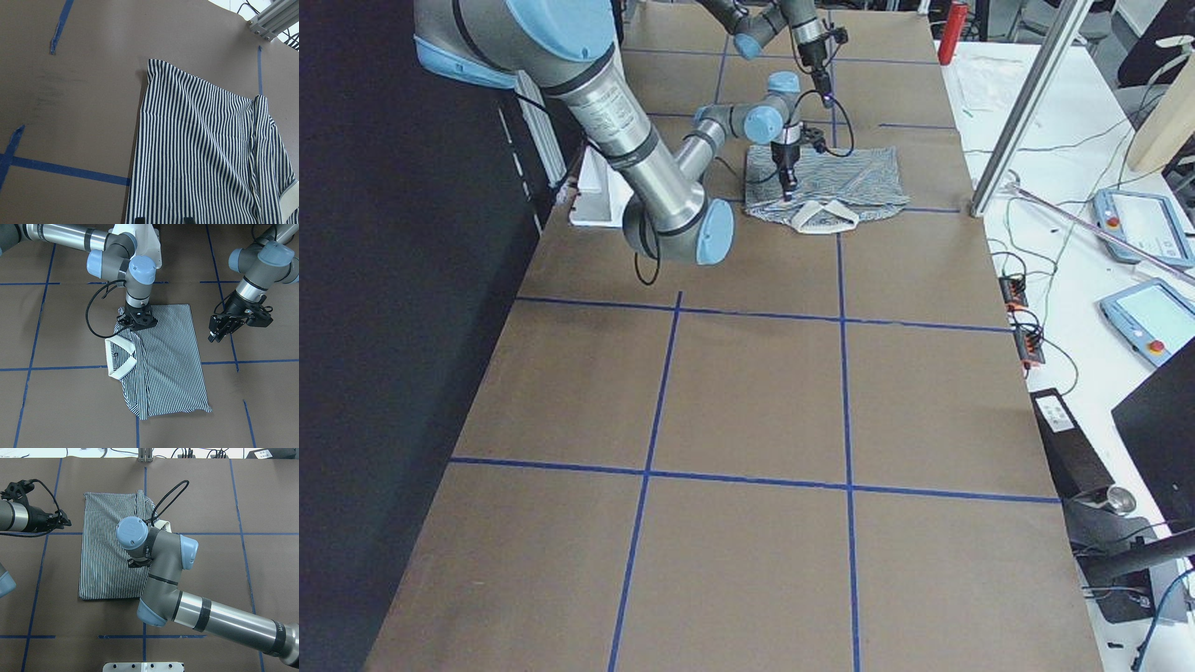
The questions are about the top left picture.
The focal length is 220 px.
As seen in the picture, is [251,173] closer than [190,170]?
No

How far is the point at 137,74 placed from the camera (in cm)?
34.5

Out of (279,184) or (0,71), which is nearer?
(0,71)

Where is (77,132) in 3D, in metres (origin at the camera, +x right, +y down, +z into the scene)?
(-0.093, 0.025, 0.280)

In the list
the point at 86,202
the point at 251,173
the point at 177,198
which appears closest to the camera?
the point at 86,202

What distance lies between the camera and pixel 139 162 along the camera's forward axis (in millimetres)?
300

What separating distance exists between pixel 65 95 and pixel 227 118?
0.272 metres

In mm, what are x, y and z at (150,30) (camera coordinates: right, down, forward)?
(1, -144, 381)

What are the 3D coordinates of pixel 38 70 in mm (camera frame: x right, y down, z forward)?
(-145, -56, 282)

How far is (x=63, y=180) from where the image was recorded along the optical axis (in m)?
0.257

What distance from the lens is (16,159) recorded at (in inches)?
9.60

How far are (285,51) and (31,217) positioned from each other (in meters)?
0.624

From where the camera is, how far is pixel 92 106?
0.978 feet

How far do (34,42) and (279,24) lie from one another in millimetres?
483

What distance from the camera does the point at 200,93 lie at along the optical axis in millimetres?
379

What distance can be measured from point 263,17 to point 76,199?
50.2 cm

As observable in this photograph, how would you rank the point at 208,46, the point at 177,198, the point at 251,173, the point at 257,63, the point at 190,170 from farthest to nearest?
the point at 257,63 → the point at 208,46 → the point at 251,173 → the point at 190,170 → the point at 177,198

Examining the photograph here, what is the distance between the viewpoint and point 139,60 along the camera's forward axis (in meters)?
0.354

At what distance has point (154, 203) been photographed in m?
0.291

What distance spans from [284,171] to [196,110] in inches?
8.08

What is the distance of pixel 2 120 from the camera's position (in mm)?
250

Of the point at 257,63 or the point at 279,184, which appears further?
the point at 257,63

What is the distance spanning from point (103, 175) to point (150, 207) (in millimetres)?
76
